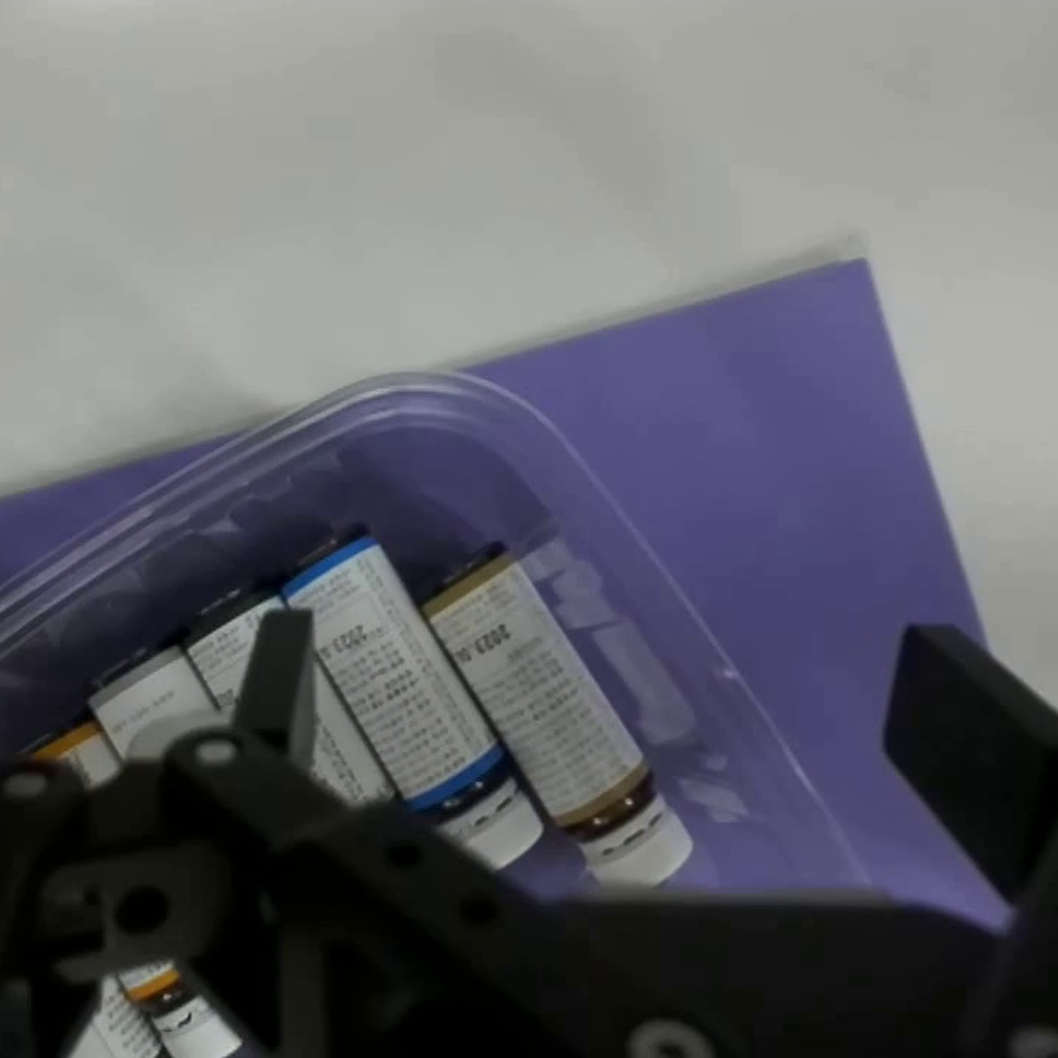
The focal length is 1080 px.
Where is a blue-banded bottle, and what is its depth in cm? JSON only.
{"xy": [393, 669], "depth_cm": 22.5}
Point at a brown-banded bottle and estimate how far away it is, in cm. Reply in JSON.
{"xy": [541, 691], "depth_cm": 22.6}
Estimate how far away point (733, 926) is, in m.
0.093
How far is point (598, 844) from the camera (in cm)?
22.7
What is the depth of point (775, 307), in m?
0.250
